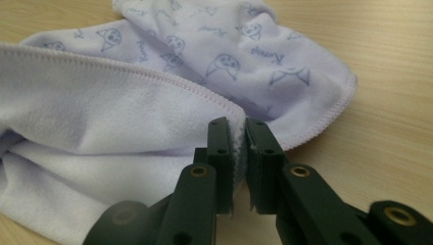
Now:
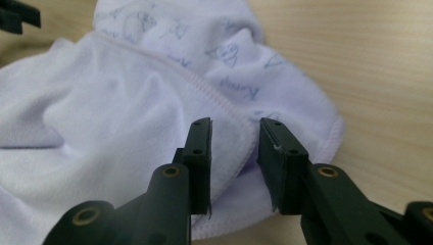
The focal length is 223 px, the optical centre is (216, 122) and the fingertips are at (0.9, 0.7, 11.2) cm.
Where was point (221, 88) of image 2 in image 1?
[251, 55]
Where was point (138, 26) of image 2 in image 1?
[167, 5]
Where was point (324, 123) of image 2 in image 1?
[341, 76]
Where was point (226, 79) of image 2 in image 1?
[256, 48]
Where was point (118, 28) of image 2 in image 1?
[147, 7]
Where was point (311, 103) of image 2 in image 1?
[330, 63]
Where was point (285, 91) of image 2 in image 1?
[306, 57]
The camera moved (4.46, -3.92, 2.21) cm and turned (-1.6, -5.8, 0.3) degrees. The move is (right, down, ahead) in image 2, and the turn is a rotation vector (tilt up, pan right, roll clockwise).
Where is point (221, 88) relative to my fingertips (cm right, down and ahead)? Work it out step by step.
In image 1: (251, 55)
Lens distortion: small
Corrected for the turn = (251, 55) rotated by (1.6, 5.8, -0.3) degrees = (275, 46)
Shift in x = 275 − 221 = 54 px
Pixels from centre = 275 − 216 = 59 px
Depth = (focal length × move right − pixels from centre × move ahead) / shift = (223 × 4.46 − 59 × 2.21) / 54 = (994.58 − 130.39) / 54 = 864.19 / 54 = 16.0 cm
Right of the camera = (x − centre x) × depth / focal length = (221 − 216) × 16.0 / 223 = 0.4 cm
Down from the camera = (y − centre y) × depth / focal length = (88 − 122) × 16.0 / 223 = -2.4 cm
Offset = (right, down, depth) − fingertips = (0.4, -2.4, 16.0) − (0.9, 0.7, 11.2) = (-0.5, -3.1, 4.8) cm
Between the fingers? no
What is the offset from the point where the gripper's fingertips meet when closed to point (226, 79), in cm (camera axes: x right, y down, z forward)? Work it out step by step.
In image 1: (256, 48)
Lens distortion: small
Corrected for the turn = (256, 48) rotated by (1.6, 5.8, -0.3) degrees = (280, 39)
Shift in x = 280 − 226 = 54 px
Pixels from centre = 280 − 216 = 64 px
Depth = (focal length × move right − pixels from centre × move ahead) / shift = (223 × 4.46 − 64 × 2.21) / 54 = (994.58 − 141.44) / 54 = 853.14 / 54 = 15.8 cm
Right of the camera = (x − centre x) × depth / focal length = (226 − 216) × 15.8 / 223 = 0.7 cm
Down from the camera = (y − centre y) × depth / focal length = (79 − 122) × 15.8 / 223 = -3.0 cm
Offset = (right, down, depth) − fingertips = (0.7, -3.0, 15.8) − (0.9, 0.7, 11.2) = (-0.2, -3.7, 4.6) cm
Between the fingers? no
